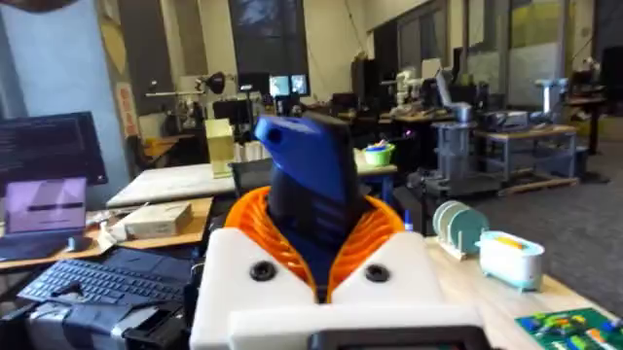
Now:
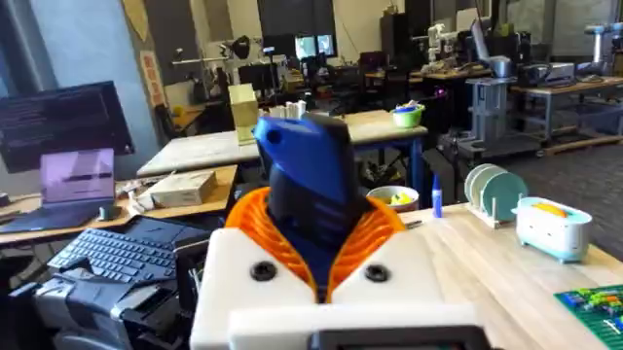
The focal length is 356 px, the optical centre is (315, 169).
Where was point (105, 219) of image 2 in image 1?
[75, 250]
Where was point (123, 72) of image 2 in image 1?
[97, 102]
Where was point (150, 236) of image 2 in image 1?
[129, 266]
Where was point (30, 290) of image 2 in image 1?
[23, 313]
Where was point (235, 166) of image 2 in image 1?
[210, 199]
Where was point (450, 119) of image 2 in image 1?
[417, 159]
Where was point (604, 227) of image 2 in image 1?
[561, 262]
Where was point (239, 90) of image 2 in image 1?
[216, 125]
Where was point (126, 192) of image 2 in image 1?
[96, 223]
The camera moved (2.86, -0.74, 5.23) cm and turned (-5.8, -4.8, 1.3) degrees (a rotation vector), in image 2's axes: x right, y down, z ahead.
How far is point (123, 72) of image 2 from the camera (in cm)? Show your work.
Same point in image 1: (97, 102)
Lens distortion: small
Corrected for the turn = (97, 102) rotated by (5.8, 4.8, -1.3) degrees = (130, 72)
Disparity in x = 130 − 123 = 7 px, too small to triangulate
Depth by eye ≈ 258.3 cm
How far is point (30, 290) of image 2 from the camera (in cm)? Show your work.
Same point in image 1: (23, 313)
Lens distortion: small
Corrected for the turn = (23, 313) rotated by (5.8, 4.8, -1.3) degrees = (81, 271)
Disparity in x = 81 − 30 = 51 px
Pixels from centre = 81 − 315 = -234 px
Depth = (focal length × move right − pixels from centre × move ahead) ÷ disparity = (356 × 2.86 − (-234) × 5.23) ÷ 51 = (1018.16 − (-1223.82)) ÷ 51 = 2241.98 ÷ 51 = 44.0 cm
